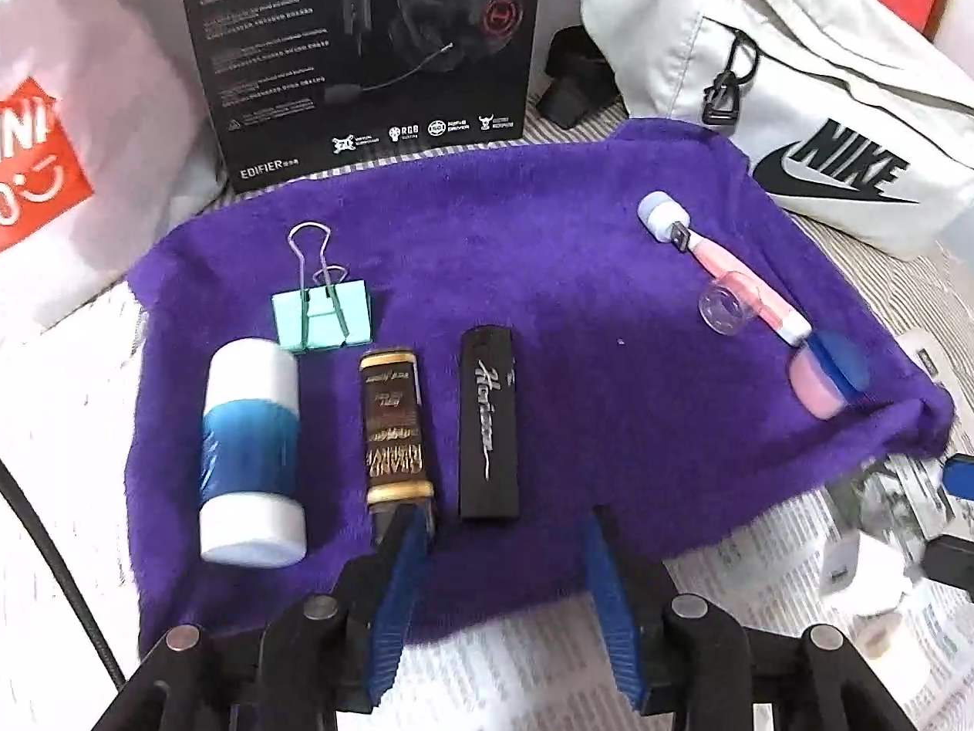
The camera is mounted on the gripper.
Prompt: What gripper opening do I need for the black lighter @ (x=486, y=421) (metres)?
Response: The real-world width of the black lighter @ (x=486, y=421) is close to 0.020 metres.

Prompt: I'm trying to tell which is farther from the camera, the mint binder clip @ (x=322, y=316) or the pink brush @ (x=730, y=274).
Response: Checking the mint binder clip @ (x=322, y=316) against the pink brush @ (x=730, y=274), the farther from the camera turns out to be the pink brush.

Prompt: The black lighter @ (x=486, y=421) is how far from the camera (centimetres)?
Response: The black lighter @ (x=486, y=421) lies at roughly 16.9 centimetres from the camera.

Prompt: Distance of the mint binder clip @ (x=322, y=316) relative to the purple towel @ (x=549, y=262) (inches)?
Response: The estimated distance from the mint binder clip @ (x=322, y=316) to the purple towel @ (x=549, y=262) is 4.5 inches.

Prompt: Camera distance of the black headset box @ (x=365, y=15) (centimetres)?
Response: The range from the camera to the black headset box @ (x=365, y=15) is 19.6 centimetres.

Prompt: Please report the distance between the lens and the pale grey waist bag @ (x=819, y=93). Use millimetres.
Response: Seen from the camera, the pale grey waist bag @ (x=819, y=93) lies at a depth of 206 millimetres.

